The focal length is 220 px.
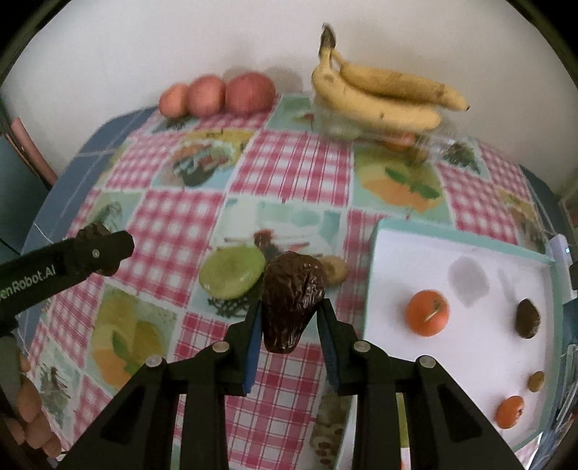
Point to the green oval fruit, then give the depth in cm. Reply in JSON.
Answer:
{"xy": [233, 271], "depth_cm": 15.5}

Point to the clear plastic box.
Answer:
(430, 143)

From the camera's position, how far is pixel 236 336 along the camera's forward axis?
85 mm

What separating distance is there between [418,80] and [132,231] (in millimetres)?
389

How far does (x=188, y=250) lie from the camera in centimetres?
20.0

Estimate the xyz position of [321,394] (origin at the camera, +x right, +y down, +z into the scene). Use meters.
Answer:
(0.025, 0.110, 0.140)

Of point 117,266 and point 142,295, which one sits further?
point 142,295

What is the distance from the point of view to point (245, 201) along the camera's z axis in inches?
8.53

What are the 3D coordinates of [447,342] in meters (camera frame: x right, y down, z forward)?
(0.136, 0.080, 0.140)

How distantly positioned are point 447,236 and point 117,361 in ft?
1.099

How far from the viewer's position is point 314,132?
26.9 cm

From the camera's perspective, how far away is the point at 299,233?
198 millimetres

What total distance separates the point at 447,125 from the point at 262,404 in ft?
1.176

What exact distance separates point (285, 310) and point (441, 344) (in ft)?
0.487

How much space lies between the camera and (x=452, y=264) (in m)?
0.168

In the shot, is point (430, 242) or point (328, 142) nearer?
point (430, 242)

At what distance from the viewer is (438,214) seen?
192mm

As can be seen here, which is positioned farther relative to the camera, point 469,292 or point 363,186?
point 363,186

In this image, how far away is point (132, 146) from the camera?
299 mm
